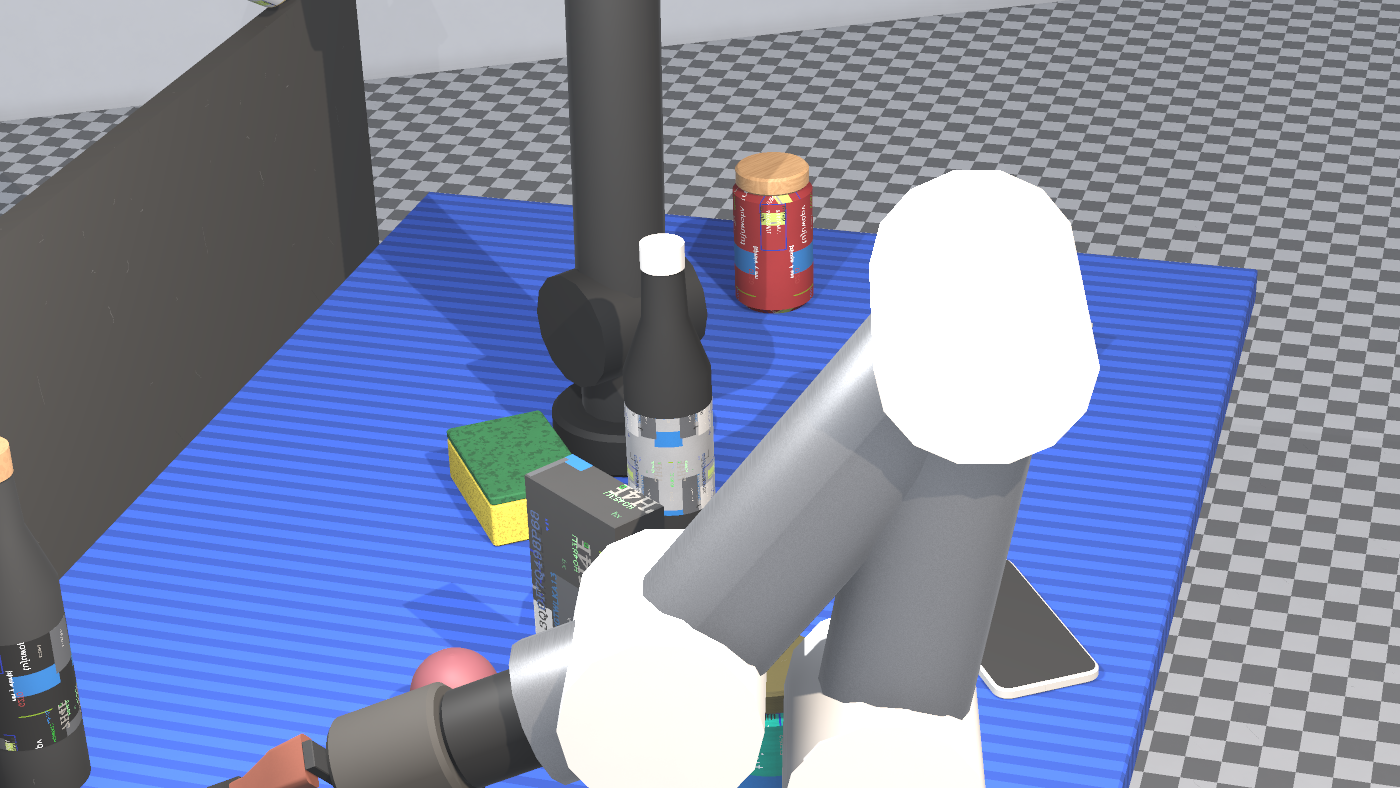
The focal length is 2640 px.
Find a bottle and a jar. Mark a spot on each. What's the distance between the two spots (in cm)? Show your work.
Bottle: pixel (668, 391), depth ≈ 176.1 cm
Jar: pixel (773, 232), depth ≈ 212.8 cm
Gap across the image ≈ 15.1 cm
Depth gap = 212.8 - 176.1 = 36.7 cm
Total distance = sqrt(gap across the image^2 + depth gap^2) = sqrt(15.1^2 + 36.7^2) = 39.7 cm
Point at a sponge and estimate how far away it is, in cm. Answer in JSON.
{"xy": [501, 469], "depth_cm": 187.0}
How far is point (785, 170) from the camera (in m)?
2.12
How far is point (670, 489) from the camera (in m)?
1.80
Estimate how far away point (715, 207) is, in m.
4.68
